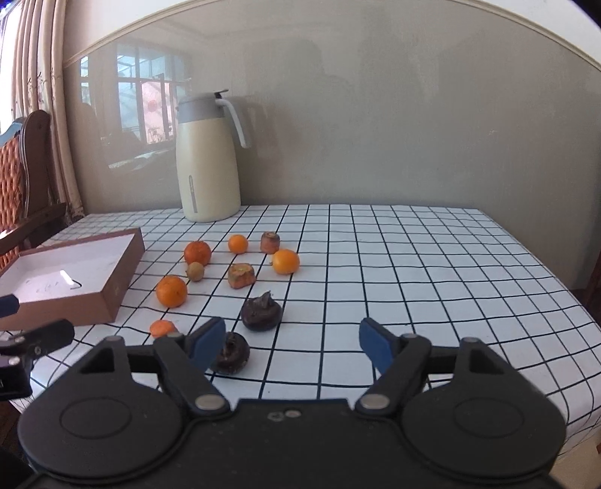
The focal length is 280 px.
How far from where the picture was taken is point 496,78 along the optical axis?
443 millimetres

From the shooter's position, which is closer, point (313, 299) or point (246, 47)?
point (313, 299)

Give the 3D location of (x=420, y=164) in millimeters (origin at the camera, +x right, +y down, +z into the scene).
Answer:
(298, -212, 584)

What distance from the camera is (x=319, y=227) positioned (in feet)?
1.711

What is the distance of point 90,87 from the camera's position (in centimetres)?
57.6

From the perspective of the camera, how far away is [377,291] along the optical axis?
1.092 ft

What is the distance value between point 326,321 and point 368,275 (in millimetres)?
108

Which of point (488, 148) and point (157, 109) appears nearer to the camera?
point (488, 148)

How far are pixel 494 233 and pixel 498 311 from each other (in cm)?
27.4

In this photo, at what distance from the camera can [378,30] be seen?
17.90 inches

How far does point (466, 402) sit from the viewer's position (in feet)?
0.164

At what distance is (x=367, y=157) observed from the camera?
1.962ft

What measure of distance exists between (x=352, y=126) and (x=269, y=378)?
0.547 meters

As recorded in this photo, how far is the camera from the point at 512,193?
0.564 meters

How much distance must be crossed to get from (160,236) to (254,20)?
0.539 m

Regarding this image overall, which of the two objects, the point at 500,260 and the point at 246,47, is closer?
the point at 500,260

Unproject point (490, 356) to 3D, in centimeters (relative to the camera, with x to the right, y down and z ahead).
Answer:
(6.3, 3.2, 6.9)
